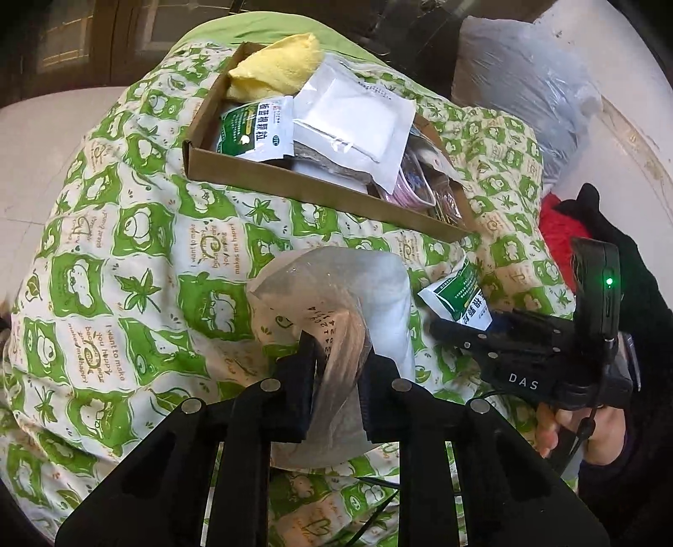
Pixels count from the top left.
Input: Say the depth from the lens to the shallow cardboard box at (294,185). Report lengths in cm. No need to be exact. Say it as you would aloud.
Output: Eighteen centimetres
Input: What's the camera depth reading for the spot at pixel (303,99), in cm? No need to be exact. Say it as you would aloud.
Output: Nineteen centimetres
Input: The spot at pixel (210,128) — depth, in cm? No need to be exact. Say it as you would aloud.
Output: Seventeen centimetres
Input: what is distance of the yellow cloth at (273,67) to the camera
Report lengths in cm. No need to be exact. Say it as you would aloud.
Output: Seventeen centimetres
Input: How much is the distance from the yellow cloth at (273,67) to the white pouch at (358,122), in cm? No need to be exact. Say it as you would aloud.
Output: Ten centimetres
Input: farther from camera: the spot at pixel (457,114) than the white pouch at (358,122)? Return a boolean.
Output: True
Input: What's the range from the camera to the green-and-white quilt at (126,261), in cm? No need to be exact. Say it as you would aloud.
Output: Eleven centimetres
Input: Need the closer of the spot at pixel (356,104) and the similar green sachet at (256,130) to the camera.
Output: The similar green sachet at (256,130)
